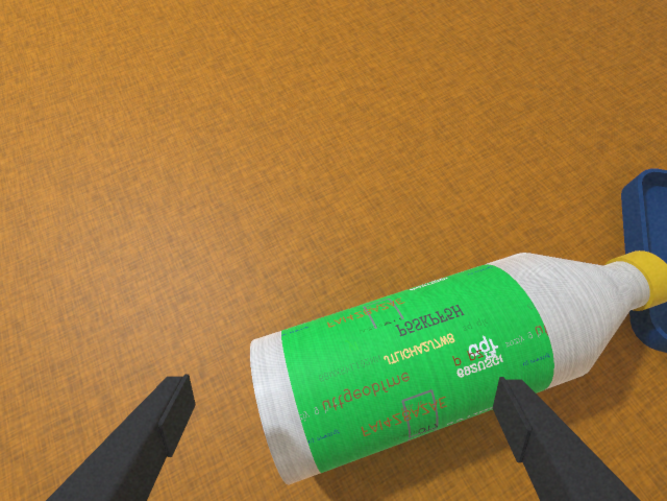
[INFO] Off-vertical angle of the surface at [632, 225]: 0°
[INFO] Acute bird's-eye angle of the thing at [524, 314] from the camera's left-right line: 18°
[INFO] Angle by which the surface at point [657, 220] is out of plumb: 90°
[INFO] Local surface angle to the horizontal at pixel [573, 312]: 10°
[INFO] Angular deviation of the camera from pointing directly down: 24°
